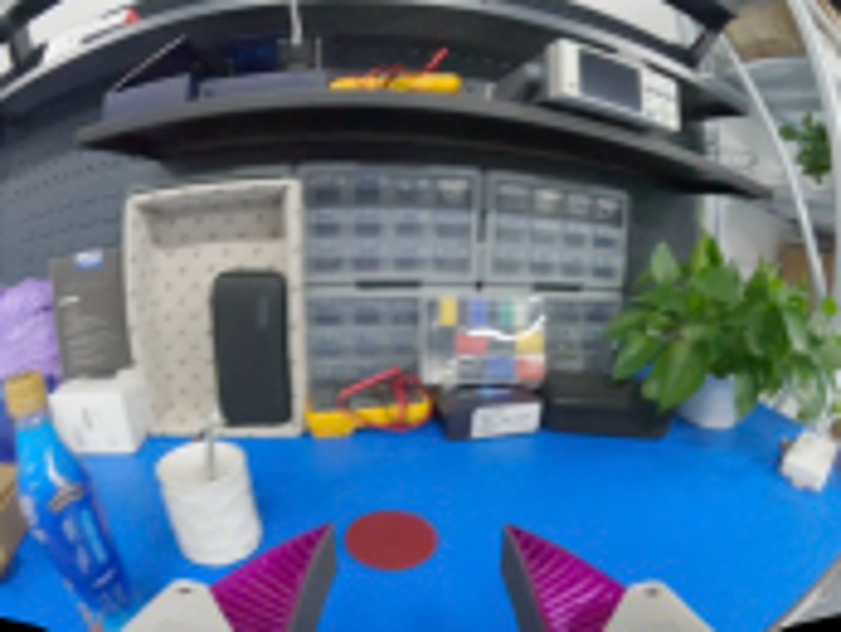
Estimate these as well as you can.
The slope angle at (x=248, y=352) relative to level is 89°.
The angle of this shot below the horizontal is 11°.
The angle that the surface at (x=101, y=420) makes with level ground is 89°.
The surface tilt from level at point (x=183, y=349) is 87°.
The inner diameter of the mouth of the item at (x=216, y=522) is 7.9 cm.
